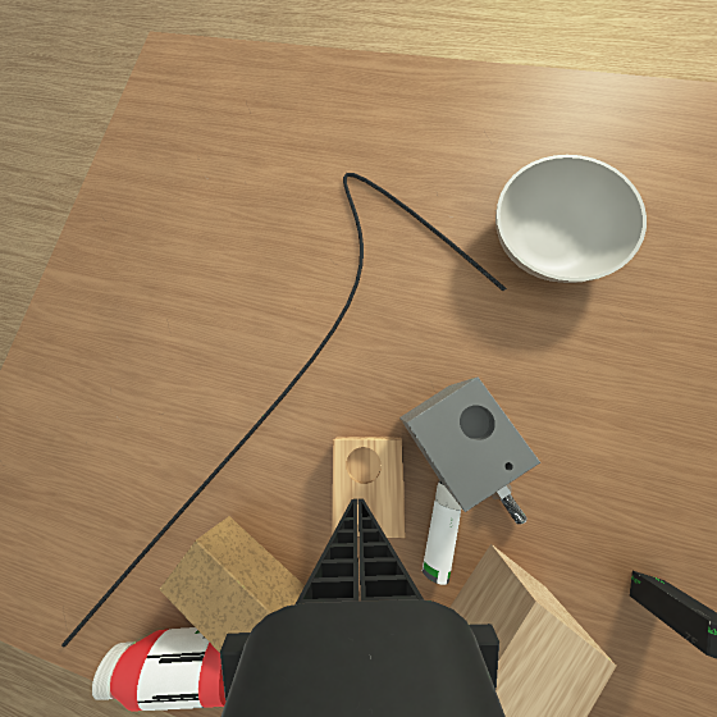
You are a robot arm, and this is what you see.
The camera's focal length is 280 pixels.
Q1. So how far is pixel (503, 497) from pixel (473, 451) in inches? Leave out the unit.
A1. 3

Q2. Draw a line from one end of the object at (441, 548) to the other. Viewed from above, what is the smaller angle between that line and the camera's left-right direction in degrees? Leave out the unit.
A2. 77

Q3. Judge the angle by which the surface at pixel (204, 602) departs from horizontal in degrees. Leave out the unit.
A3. 0

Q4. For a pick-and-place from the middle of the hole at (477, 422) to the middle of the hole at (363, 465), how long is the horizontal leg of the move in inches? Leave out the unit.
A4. 3

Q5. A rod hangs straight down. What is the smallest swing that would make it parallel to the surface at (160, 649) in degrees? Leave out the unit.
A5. 28

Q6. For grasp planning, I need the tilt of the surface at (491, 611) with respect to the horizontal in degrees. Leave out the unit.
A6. 90

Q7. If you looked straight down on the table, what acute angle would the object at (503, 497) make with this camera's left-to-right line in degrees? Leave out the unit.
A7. 57

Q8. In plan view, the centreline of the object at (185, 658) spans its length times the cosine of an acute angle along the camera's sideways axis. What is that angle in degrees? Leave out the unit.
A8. 7

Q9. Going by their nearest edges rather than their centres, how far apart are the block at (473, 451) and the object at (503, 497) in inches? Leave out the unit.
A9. 1

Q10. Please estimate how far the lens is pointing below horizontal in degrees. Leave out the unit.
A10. 79

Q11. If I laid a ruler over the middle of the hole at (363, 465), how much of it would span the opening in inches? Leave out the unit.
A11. 1

